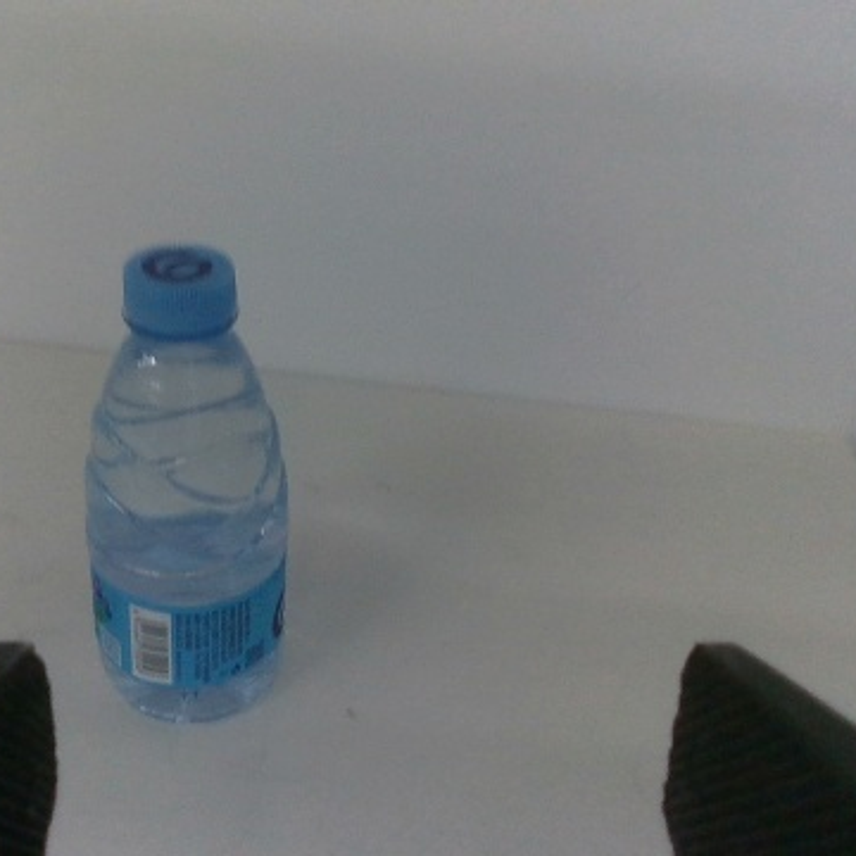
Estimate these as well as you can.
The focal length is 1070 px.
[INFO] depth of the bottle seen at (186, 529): 32 centimetres
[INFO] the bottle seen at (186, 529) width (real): 6 centimetres
